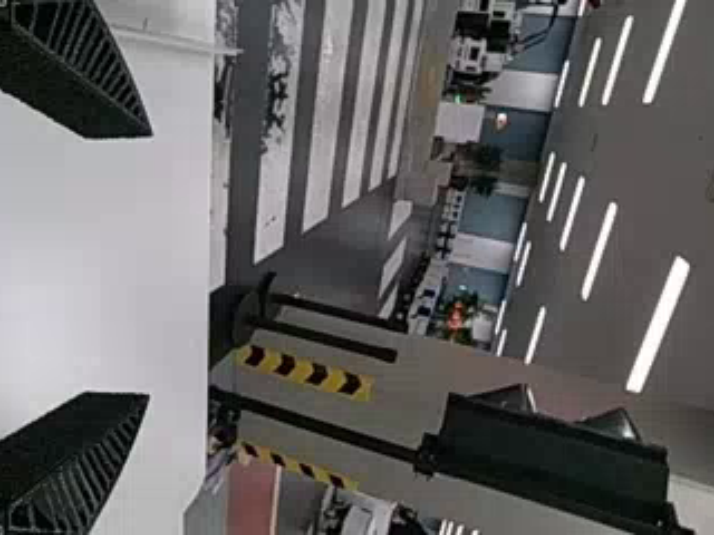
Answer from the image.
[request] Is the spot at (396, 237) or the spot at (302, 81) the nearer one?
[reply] spot at (302, 81)
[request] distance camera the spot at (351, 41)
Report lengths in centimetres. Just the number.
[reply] 351
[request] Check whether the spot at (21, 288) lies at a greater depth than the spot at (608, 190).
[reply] No.
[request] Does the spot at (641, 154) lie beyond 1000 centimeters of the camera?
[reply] No.
